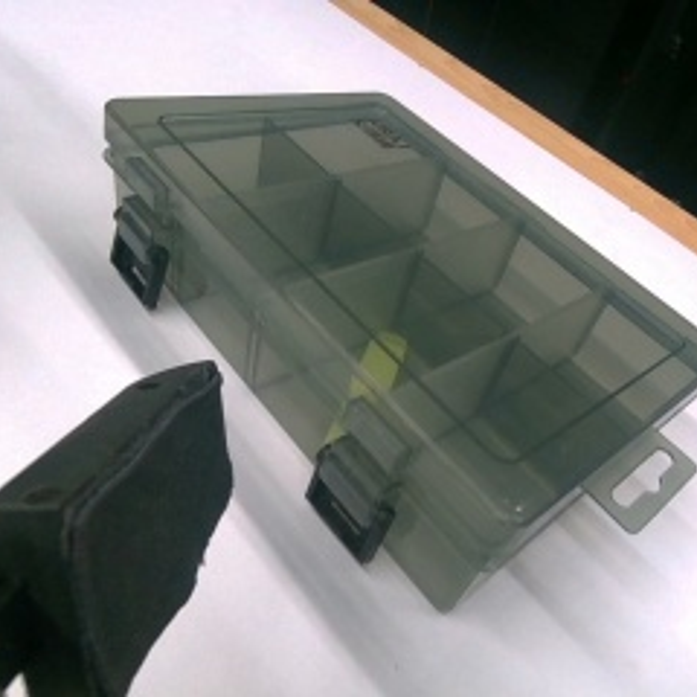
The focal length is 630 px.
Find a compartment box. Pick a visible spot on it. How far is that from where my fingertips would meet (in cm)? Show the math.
Where the fingertips would meet: at (493, 397), depth ≈ 11.2 cm
Compartment box: at (471, 370), depth ≈ 19.5 cm
Forward = object depth − fingertip depth = 19.5 − 11.2 = 8.3 cm
Right of the fingertips ≈ 0.0 cm
Down from the fingertips ≈ -0.2 cm
Distance = √(forward² + right² + down²) = √(8.3² + 0.0² + (-0.2)²) = 8.3 cm
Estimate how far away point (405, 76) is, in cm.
45.1
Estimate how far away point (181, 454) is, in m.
0.078
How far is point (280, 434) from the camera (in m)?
0.202
